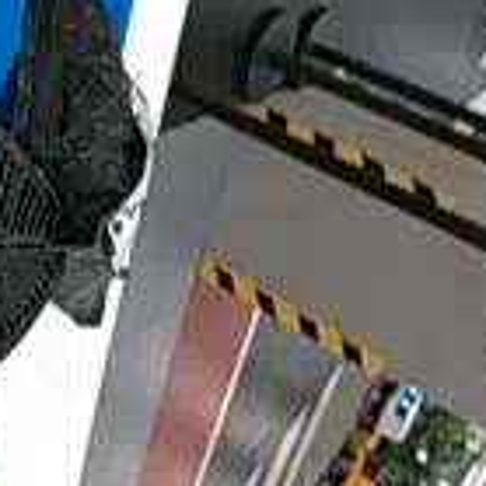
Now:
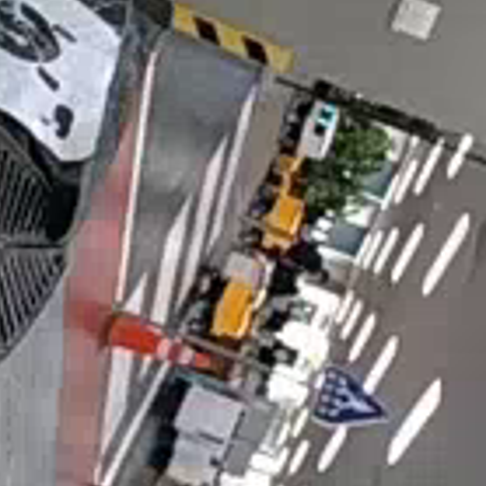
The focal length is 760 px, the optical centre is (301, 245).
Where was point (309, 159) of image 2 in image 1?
[386, 439]
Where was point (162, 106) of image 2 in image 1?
[251, 375]
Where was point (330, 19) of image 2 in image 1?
[427, 335]
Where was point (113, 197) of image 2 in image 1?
[186, 459]
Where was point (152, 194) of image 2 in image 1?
[227, 456]
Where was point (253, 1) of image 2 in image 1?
[356, 308]
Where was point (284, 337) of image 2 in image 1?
out of view
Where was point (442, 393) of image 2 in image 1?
out of view
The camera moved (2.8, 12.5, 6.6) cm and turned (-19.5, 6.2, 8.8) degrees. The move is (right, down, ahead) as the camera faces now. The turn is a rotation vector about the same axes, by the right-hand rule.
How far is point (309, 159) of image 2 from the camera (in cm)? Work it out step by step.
Same point in image 1: (386, 439)
Lens distortion: small
Without the rotation = (386, 439) rotated by (19.5, -6.2, -8.8) degrees = (310, 168)
Disparity in y = 168 - 159 = 9 px, too small to triangulate
Depth: about 1132.6 cm
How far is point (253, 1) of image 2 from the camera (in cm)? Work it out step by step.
Same point in image 1: (356, 308)
Lens distortion: small
Without the rotation = (356, 308) rotated by (19.5, -6.2, -8.8) degrees = (262, 43)
Disparity in y = 43 - 1 = 42 px
Pixels from centre = 43 - 245 = -202 px
Depth = (focal length * move down - pixels from centre * move ahead) / disparity = (760 * 12.5 - (-202) * 6.6) / 42 = (9500 - (-1333.2)) / 42 = 10833.2 / 42 = 257.9 cm
